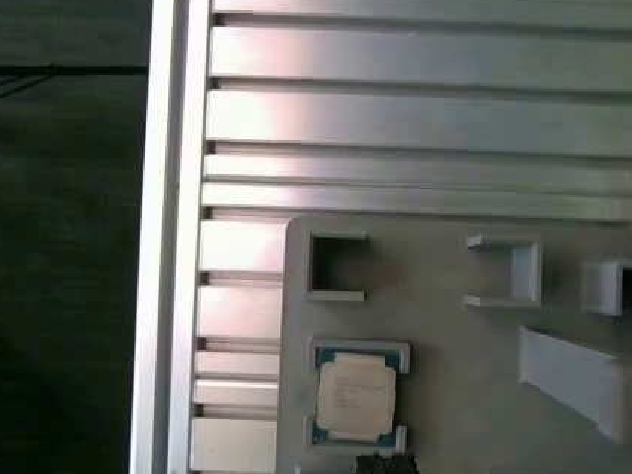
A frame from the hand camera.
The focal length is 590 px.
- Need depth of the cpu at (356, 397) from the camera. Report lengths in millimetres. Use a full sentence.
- The depth of the cpu at (356, 397) is 331 millimetres.
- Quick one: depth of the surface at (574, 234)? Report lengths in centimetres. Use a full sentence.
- Measured from the camera, the surface at (574, 234) is 34.6 centimetres away.
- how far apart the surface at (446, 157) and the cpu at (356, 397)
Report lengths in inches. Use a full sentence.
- The direct distance between the surface at (446, 157) and the cpu at (356, 397) works out to 6.0 inches.
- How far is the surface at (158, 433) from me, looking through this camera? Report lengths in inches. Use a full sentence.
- The range from the camera to the surface at (158, 433) is 14.2 inches.
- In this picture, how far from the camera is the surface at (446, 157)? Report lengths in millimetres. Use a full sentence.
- The depth of the surface at (446, 157) is 358 millimetres.
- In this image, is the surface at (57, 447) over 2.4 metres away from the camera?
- no
